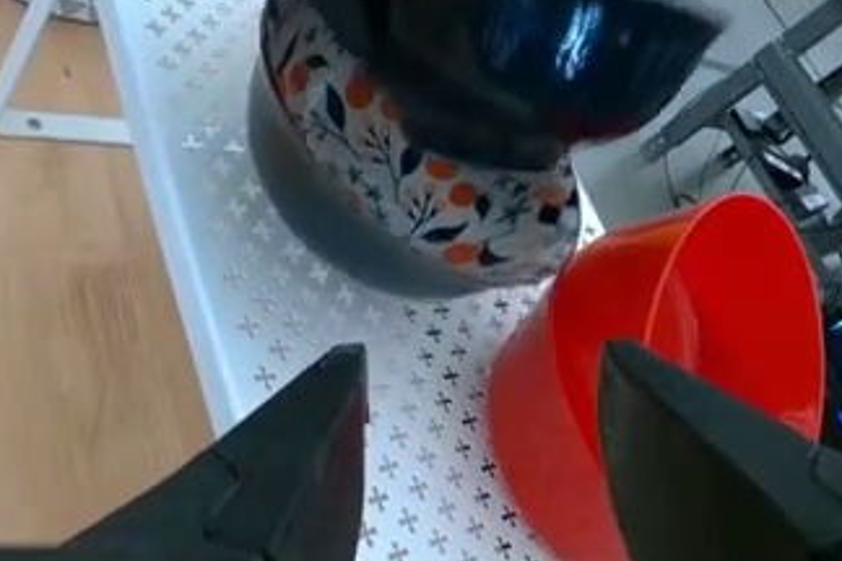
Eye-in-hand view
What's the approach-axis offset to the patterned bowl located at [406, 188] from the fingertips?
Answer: Roughly 10.6 cm.
